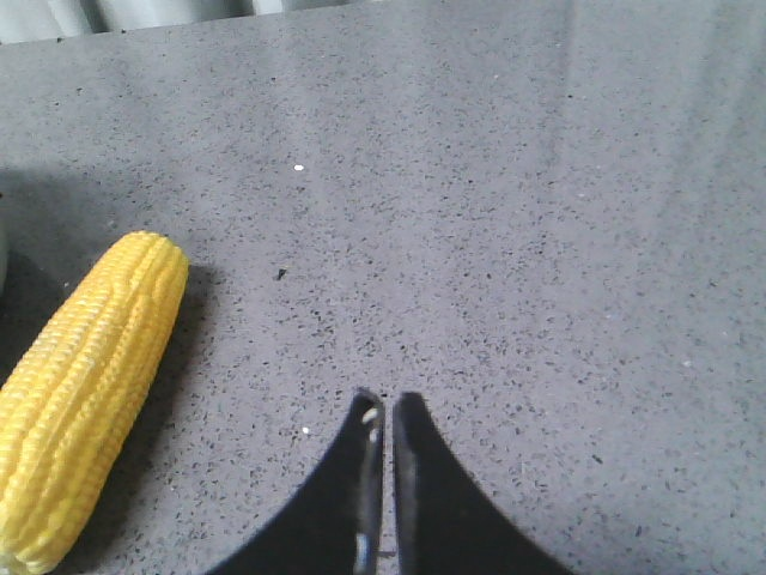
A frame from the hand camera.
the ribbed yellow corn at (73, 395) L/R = left
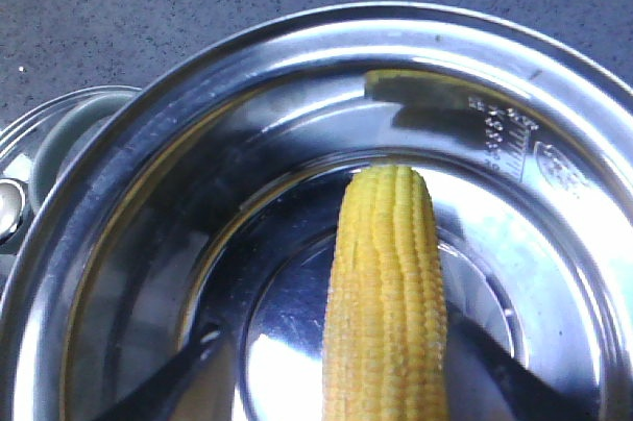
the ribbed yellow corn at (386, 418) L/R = right
